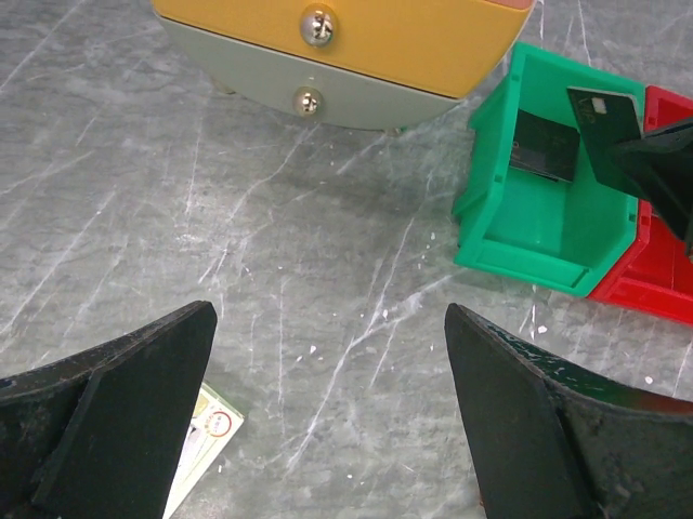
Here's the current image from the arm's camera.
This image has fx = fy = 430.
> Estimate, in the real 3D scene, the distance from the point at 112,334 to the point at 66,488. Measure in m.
0.279
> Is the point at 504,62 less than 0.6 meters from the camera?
yes
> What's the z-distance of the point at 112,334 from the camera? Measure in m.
0.322
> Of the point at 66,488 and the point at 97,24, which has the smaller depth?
point at 66,488
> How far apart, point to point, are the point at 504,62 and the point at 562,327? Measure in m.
0.270
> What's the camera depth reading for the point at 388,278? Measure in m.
0.366
